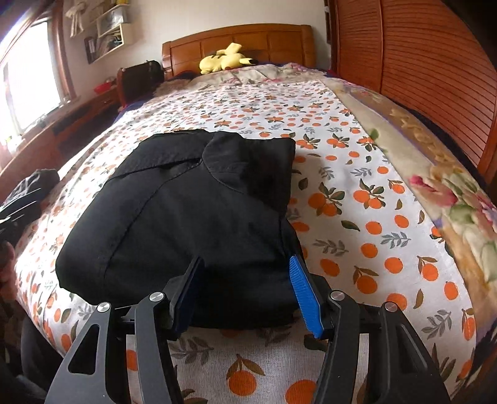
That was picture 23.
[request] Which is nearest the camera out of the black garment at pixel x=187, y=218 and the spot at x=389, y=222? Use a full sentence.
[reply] In the comparison between the black garment at pixel x=187, y=218 and the spot at x=389, y=222, the closer to the camera is the black garment at pixel x=187, y=218.
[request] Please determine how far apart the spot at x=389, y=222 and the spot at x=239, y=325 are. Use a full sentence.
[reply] Taking depth into account, the spot at x=389, y=222 and the spot at x=239, y=325 are 7.8 inches apart.
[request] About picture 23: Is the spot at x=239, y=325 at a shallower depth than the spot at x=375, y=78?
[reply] Yep
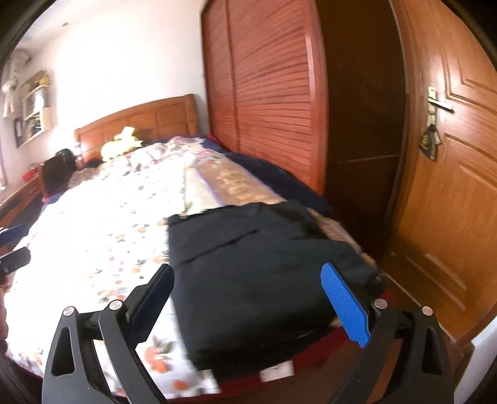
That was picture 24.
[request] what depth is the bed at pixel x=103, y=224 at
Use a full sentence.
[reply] The photo places the bed at pixel x=103, y=224 at a depth of 22.0 inches.
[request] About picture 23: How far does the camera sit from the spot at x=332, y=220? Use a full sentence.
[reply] From the lens, the spot at x=332, y=220 is about 8.1 inches away.
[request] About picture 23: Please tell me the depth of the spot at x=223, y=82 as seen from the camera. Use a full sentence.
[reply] The camera is separated from the spot at x=223, y=82 by 45.4 inches.
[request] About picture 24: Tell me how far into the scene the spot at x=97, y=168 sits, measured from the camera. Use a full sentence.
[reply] The depth of the spot at x=97, y=168 is 53.9 inches.
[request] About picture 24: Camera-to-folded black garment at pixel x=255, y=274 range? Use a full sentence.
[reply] The depth of the folded black garment at pixel x=255, y=274 is 8.1 inches.
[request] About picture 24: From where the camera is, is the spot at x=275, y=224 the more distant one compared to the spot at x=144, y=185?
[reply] Nope
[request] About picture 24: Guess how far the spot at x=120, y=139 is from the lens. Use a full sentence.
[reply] The photo places the spot at x=120, y=139 at a depth of 59.4 inches.
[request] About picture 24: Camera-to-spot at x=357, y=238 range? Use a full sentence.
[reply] The camera is separated from the spot at x=357, y=238 by 28.8 inches.
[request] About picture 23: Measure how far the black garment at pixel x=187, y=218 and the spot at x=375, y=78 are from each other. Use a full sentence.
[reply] The black garment at pixel x=187, y=218 and the spot at x=375, y=78 are 44.2 inches apart.
